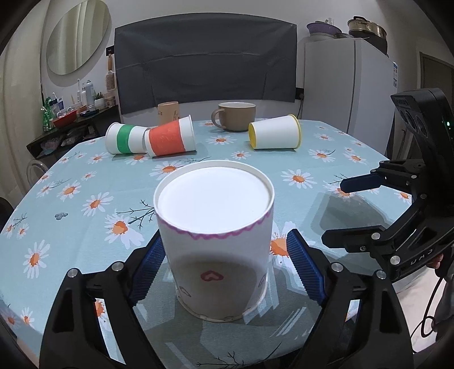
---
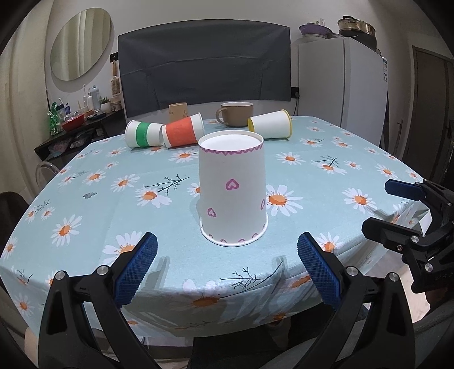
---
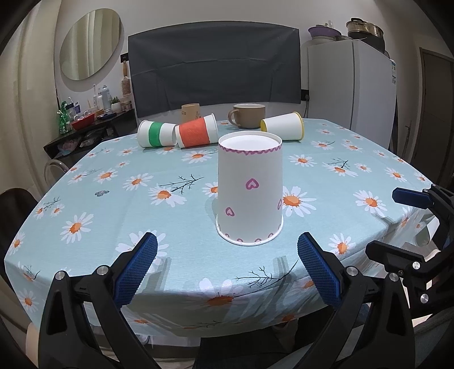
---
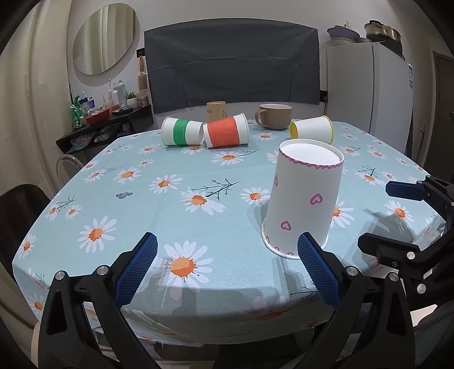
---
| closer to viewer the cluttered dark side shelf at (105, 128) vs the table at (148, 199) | The table. |
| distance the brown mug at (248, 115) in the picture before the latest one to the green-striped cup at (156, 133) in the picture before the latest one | 0.260m. |
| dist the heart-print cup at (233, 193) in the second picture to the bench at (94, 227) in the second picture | 0.188m. |
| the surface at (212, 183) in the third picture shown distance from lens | 0.256m. |
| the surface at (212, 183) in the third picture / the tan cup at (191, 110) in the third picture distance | 0.286m. |
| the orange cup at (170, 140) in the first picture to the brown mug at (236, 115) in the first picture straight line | 0.190m. |
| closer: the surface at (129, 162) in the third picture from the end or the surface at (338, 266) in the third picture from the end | The surface at (338, 266) in the third picture from the end. |
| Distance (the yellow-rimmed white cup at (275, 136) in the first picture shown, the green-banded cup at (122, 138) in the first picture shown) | 0.302m. |
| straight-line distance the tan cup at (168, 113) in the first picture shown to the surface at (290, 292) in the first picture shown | 0.404m. |
